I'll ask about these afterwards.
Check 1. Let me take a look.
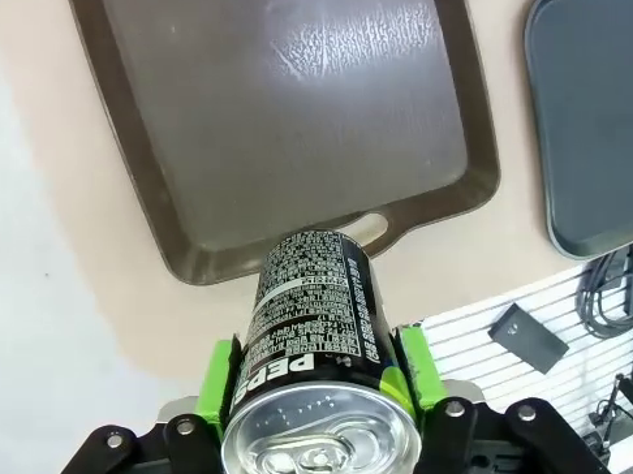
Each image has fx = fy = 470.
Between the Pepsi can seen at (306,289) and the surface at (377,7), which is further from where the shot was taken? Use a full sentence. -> From the camera's viewpoint, the farther of the surface at (377,7) and the Pepsi can seen at (306,289) is the surface at (377,7).
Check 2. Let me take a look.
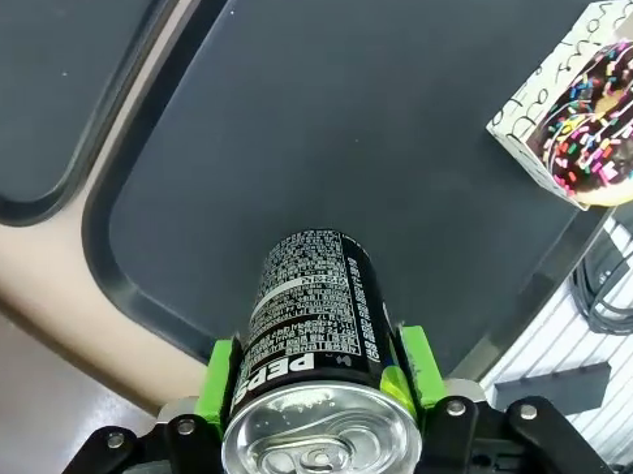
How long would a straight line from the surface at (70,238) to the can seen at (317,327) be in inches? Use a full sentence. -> From the surface at (70,238) to the can seen at (317,327) it is 8 inches.
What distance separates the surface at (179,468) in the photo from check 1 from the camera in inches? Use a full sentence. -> The camera is separated from the surface at (179,468) in the photo from check 1 by 3 inches.
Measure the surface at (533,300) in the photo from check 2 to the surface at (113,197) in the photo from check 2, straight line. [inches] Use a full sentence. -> Measured in 3D, the distance from the surface at (533,300) in the photo from check 2 to the surface at (113,197) in the photo from check 2 is 10 inches.
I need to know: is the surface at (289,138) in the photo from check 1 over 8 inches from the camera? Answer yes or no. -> Yes
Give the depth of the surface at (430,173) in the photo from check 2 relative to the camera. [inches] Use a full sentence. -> The surface at (430,173) in the photo from check 2 appears at a camera distance of 10 inches.
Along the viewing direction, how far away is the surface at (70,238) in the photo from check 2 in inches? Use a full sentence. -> The range from the camera to the surface at (70,238) in the photo from check 2 is 11 inches.
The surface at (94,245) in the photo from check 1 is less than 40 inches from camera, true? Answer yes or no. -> Yes
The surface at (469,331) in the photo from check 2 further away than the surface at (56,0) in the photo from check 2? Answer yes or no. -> Yes
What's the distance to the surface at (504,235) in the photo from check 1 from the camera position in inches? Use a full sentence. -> In camera coordinates, the surface at (504,235) in the photo from check 1 has a depth of 16 inches.
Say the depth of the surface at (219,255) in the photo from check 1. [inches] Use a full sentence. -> Measured from the camera, the surface at (219,255) in the photo from check 1 is 16 inches away.
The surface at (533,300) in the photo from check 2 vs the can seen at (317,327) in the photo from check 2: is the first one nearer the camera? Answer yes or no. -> No
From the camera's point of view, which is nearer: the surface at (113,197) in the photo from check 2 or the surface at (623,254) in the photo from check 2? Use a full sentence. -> Checking the surface at (113,197) in the photo from check 2 against the surface at (623,254) in the photo from check 2, the one with less depth is the surface at (113,197) in the photo from check 2.
